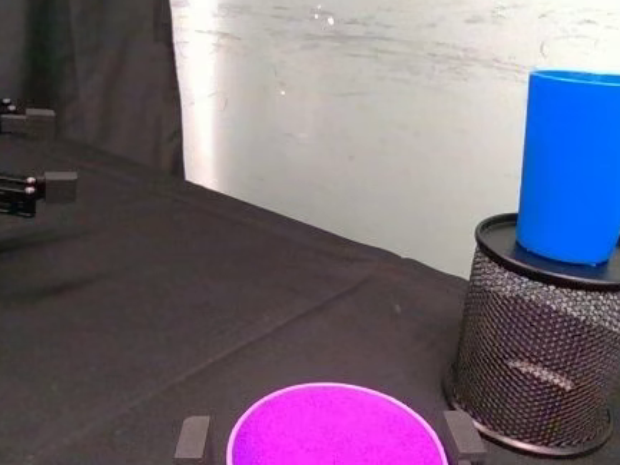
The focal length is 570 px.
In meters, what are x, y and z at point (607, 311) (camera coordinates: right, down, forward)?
(0.129, 0.034, 0.249)

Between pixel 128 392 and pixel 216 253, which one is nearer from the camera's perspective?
pixel 128 392

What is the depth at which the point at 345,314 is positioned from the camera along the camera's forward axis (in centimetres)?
39.8

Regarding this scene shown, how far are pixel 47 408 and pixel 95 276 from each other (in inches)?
6.06

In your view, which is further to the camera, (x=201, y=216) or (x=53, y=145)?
(x=53, y=145)

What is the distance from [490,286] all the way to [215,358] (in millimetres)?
164

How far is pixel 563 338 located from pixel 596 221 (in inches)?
2.15

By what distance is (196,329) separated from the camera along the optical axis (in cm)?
36.3

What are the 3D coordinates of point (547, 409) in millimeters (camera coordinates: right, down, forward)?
(114, 85, 271)

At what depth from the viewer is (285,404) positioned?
0.162 metres

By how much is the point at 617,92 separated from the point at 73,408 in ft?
0.950

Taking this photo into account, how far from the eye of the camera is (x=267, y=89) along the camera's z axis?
3.071ft

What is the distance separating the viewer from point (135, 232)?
0.509 metres

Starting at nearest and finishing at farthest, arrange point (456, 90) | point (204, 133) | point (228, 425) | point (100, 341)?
point (228, 425) → point (100, 341) → point (456, 90) → point (204, 133)

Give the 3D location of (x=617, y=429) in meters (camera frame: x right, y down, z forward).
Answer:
(0.163, 0.105, 0.301)

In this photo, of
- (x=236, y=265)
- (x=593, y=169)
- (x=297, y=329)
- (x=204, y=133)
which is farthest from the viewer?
(x=204, y=133)

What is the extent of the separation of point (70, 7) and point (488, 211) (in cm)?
66.5

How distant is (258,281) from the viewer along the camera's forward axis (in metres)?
0.437

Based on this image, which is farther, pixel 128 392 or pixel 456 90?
pixel 456 90

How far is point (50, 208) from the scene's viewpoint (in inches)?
21.76

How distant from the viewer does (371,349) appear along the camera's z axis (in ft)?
1.171

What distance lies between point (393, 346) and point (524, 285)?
125mm

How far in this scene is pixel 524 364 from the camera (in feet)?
0.879
